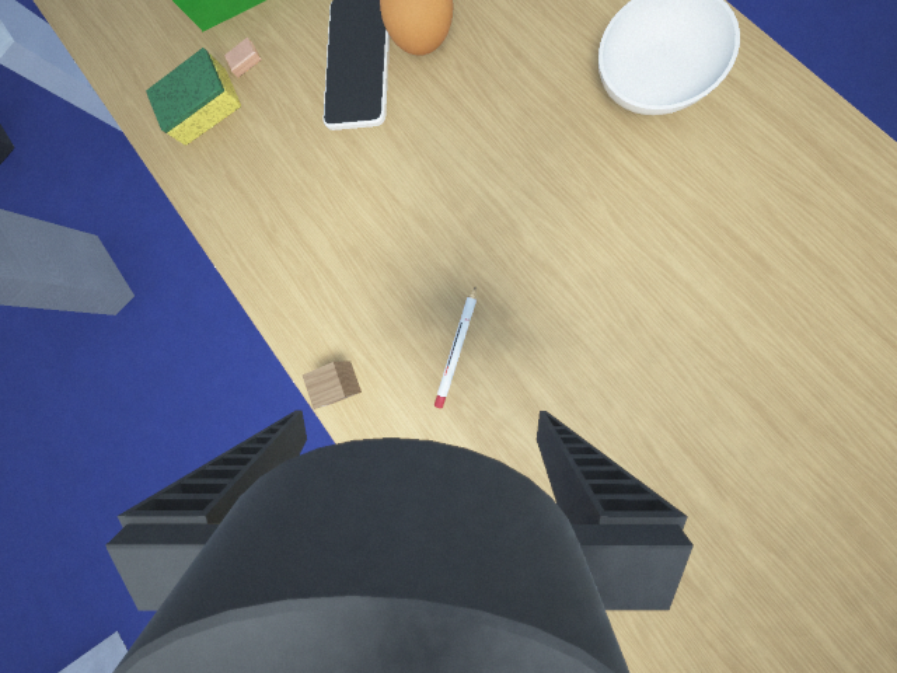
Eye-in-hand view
Would you say the block seen at [331, 383] is less than 30 centimetres from the gripper's fingertips?
yes
What's the left-right separation from the fingertips to the ball seen at [416, 23] (cm)?
left 1.7 centimetres
how much do i slide the jaws over and up or down so they're lined up on the bowl seen at [667, 53]
Use cm.
right 20.2 centimetres and up 20.4 centimetres
Should the TCP slide left or right to align with the phone seen at [356, 65]?
left
How much approach distance remains between the fingertips and the phone seen at [356, 65] (cm)?
31.4 centimetres
